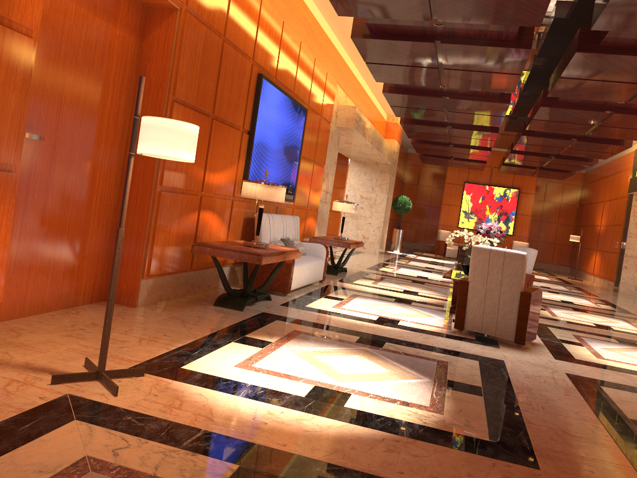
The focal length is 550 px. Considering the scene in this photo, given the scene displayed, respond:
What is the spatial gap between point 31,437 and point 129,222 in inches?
110

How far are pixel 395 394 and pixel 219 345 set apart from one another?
1.34m

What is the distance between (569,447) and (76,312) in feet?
11.8

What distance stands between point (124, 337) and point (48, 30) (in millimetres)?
2210

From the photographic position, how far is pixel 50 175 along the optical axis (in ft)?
13.3

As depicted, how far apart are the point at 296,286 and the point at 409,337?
1954mm

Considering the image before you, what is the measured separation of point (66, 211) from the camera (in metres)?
4.28

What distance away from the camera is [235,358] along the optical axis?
3.77 m

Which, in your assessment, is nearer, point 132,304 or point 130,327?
point 130,327

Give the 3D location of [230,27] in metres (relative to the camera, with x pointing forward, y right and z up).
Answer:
(5.70, -0.91, 1.96)

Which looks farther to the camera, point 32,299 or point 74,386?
point 32,299

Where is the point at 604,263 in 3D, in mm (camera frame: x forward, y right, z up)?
(16646, 8651, -1408)

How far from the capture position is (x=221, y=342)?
162 inches

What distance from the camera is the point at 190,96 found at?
5.12 m

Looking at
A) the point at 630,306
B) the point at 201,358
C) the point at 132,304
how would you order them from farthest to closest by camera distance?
the point at 630,306 → the point at 132,304 → the point at 201,358

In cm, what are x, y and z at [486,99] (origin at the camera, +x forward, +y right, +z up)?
(930, 283, 197)

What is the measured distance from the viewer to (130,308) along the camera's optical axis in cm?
479

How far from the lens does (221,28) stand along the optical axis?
217 inches

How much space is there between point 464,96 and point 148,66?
20.0ft

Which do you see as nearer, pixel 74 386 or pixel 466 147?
pixel 74 386

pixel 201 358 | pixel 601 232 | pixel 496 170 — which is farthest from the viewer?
pixel 496 170

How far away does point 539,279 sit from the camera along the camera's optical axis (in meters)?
15.7

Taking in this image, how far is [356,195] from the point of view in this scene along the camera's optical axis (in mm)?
16885
